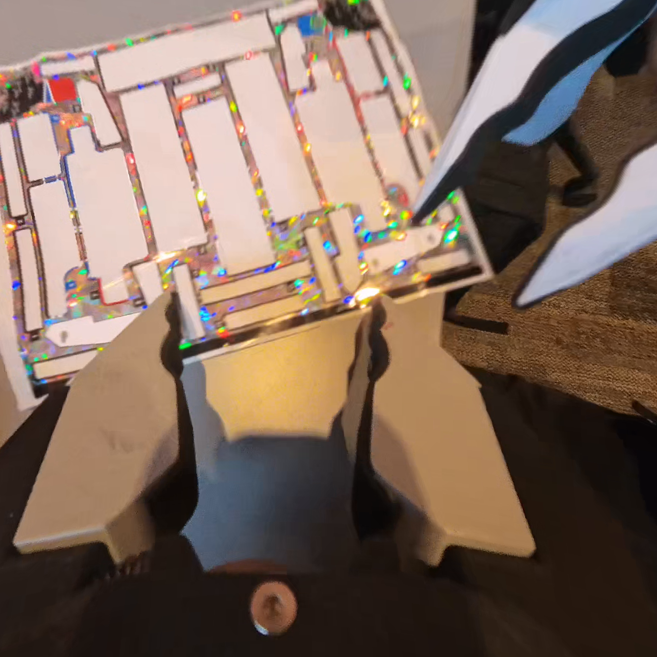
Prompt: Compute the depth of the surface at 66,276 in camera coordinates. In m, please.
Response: 0.152 metres

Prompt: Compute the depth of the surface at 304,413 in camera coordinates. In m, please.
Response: 0.154 metres

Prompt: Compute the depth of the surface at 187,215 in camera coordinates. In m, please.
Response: 0.165 metres

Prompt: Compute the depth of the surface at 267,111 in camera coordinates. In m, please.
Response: 0.181 metres

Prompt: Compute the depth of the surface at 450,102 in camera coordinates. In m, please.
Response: 0.195 metres

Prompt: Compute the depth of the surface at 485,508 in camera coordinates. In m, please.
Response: 0.069 metres

